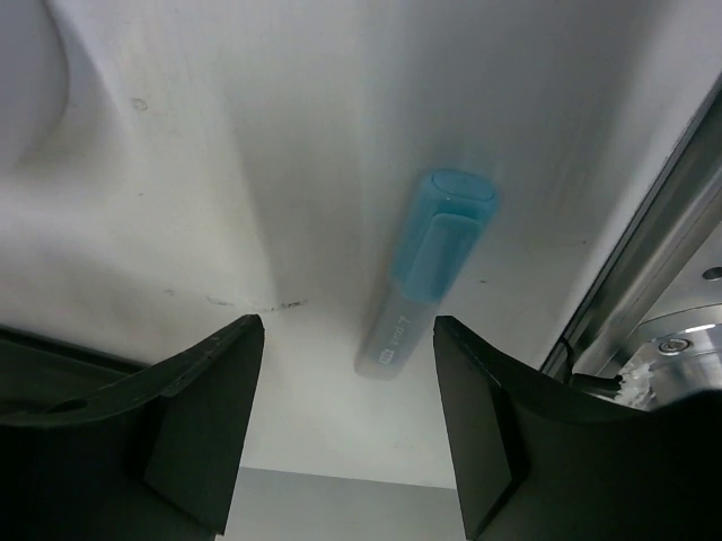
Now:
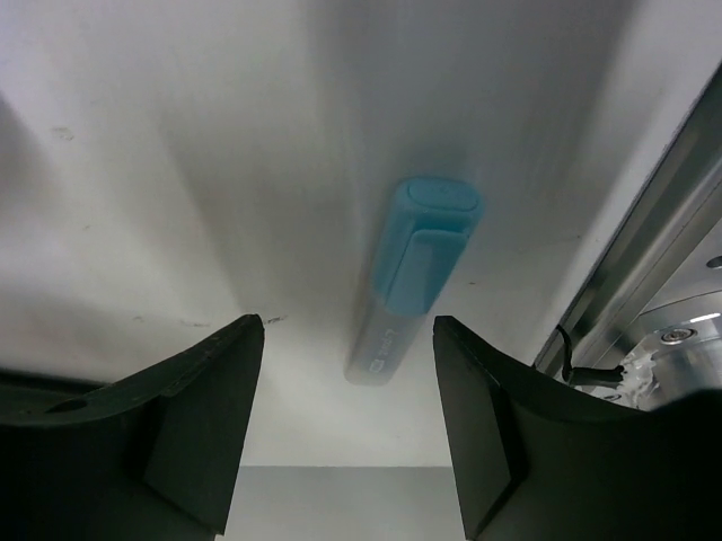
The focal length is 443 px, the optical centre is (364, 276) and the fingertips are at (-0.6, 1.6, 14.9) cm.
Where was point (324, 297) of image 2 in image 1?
[343, 283]
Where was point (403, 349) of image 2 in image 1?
[413, 341]
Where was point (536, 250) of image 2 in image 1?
[545, 254]
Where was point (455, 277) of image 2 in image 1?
[467, 272]
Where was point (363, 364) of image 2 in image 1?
[374, 354]
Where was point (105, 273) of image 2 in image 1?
[148, 242]
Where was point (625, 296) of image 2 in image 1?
[626, 309]
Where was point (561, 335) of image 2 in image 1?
[565, 348]
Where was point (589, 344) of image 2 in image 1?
[591, 356]
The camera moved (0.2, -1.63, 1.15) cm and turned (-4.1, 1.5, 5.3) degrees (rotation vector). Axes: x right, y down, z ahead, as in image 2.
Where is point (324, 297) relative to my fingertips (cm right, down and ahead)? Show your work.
Match in image 1: (343, 283)
Lens distortion: small
With the camera's turn undone = (343, 283) rotated by (4.1, -1.5, -5.3) degrees = (331, 254)
Disparity in y = 254 − 297 = -43 px
Pixels from centre = 254 − 276 = -22 px
Depth = (focal length × move down − pixels from centre × move ahead) ÷ disparity = (443 × (-1.63) − (-22) × 1.15) ÷ (-43) = (-722.09 − (-25.3)) ÷ (-43) = -696.79 ÷ (-43) = 16.2 cm
Right of the camera = (x − centre x) × depth ÷ focal length = (324 − 364) × 16.2 ÷ 443 = -1.5 cm
Down from the camera = (y − centre y) × depth ÷ focal length = (297 − 276) × 16.2 ÷ 443 = 0.8 cm
From the fingertips = (right, down, depth) − fingertips = (-1.5, 0.8, 16.2) − (-0.6, 1.6, 14.9) = (-0.9, -0.8, 1.3) cm
Between the fingers? maybe
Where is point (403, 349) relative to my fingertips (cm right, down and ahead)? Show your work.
Match in image 1: (413, 341)
Lens distortion: small
With the camera's turn undone = (413, 341) rotated by (4.1, -1.5, -5.3) degrees = (405, 305)
Disparity in y = 305 − 349 = -44 px
Pixels from centre = 305 − 276 = 29 px
Depth = (focal length × move down − pixels from centre × move ahead) ÷ disparity = (443 × (-1.63) − 29 × 1.15) ÷ (-44) = (-722.09 − 33.35) ÷ (-44) = -755.44 ÷ (-44) = 17.2 cm
Right of the camera = (x − centre x) × depth ÷ focal length = (403 − 364) × 17.2 ÷ 443 = 1.5 cm
Down from the camera = (y − centre y) × depth ÷ focal length = (349 − 276) × 17.2 ÷ 443 = 2.8 cm
From the fingertips = (right, down, depth) − fingertips = (1.5, 2.8, 17.2) − (-0.6, 1.6, 14.9) = (2.1, 1.2, 2.3) cm
Between the fingers? no
